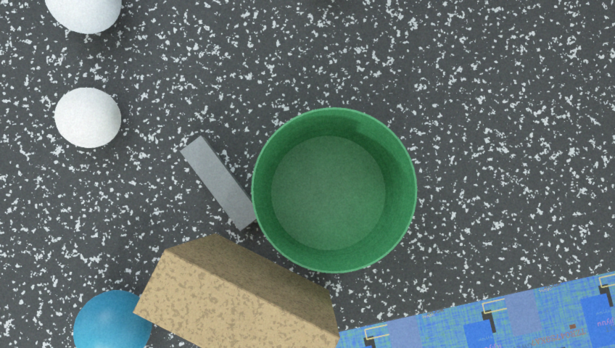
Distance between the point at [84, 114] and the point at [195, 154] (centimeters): 10
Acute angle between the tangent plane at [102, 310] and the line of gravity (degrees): 51
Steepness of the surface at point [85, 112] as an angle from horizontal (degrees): 21
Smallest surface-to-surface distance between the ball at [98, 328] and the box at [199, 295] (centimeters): 5
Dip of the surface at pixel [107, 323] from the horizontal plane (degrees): 23
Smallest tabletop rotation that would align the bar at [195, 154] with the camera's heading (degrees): 37
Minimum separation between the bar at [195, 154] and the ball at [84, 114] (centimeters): 6
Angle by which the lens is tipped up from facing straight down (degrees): 4
